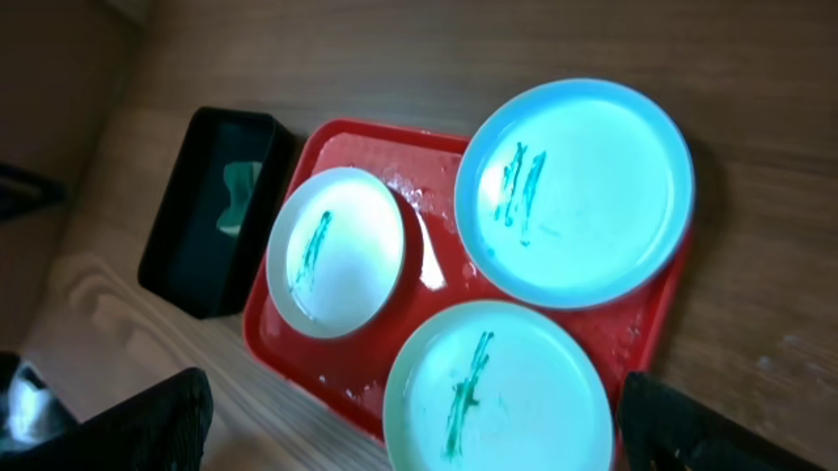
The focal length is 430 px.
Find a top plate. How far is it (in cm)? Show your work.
Pixel: (574, 189)
Edges: (489, 278), (659, 108)
Span in pixels = √((659 - 489)² + (278 - 108)²) = 240 px
True span ≈ 18.4 cm
Distance = focal length · true span / span in pixels = 430 · 18.4 / 240 = 33.0 cm
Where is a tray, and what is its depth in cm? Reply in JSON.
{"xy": [338, 368], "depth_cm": 44.3}
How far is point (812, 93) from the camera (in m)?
0.30
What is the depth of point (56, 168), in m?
0.79
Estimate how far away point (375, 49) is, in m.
0.52
